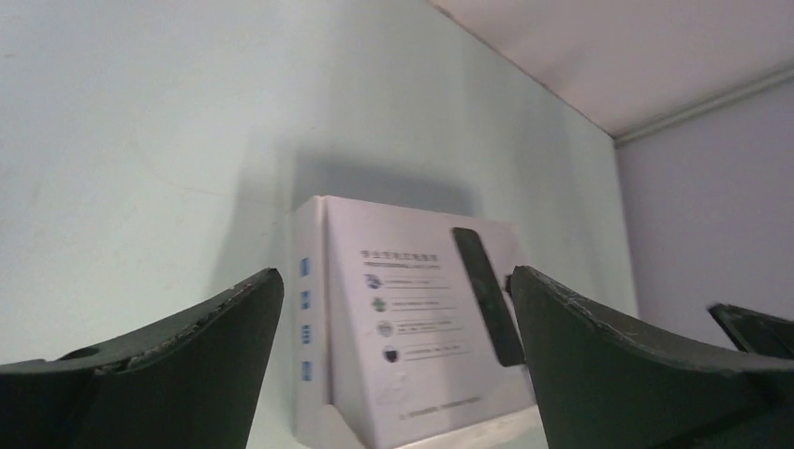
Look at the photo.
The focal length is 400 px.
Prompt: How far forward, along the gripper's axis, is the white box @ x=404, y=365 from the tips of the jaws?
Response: About 31 mm, forward only.

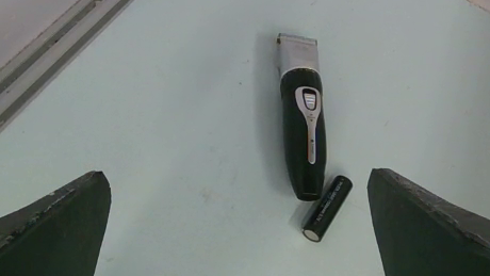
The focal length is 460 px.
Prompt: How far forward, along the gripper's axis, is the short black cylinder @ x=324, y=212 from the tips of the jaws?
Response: About 115 mm, forward only.

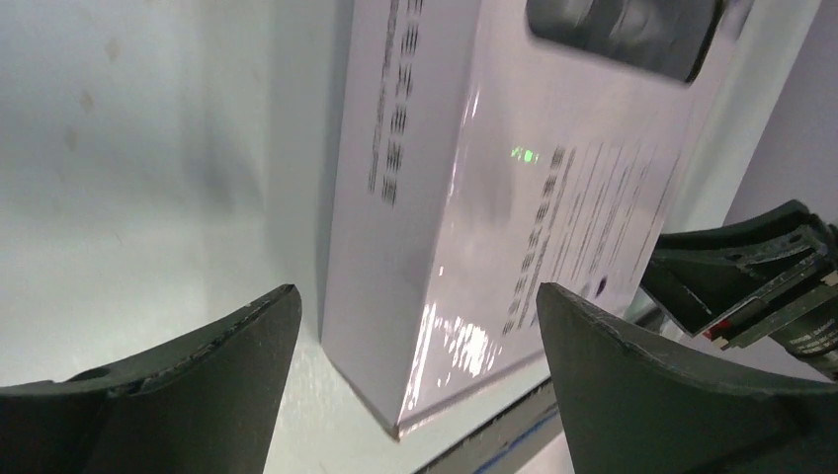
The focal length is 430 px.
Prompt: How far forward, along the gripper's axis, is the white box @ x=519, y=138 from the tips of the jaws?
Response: About 35 mm, forward only.

